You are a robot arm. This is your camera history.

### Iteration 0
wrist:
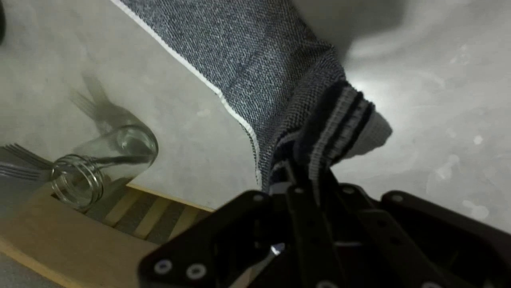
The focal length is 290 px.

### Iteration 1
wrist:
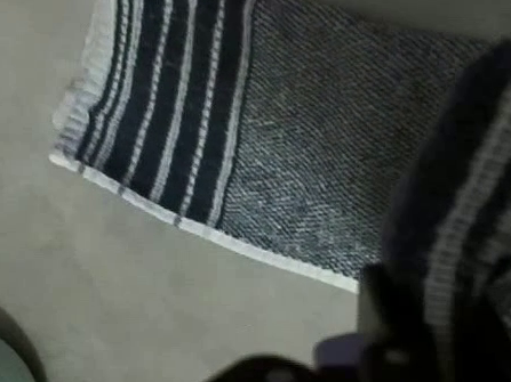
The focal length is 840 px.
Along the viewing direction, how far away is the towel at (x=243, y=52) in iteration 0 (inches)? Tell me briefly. The towel at (x=243, y=52) in iteration 0 sits about 14.4 inches away.
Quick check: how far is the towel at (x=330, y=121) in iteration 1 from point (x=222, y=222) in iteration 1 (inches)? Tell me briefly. I'd say 3.7 inches.
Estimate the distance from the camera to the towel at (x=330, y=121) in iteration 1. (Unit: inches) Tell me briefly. It's roughly 18.6 inches from the lens.
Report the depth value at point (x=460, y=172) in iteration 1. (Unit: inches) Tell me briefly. Around 5.8 inches.
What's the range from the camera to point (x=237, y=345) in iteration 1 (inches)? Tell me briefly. Its depth is about 21.1 inches.
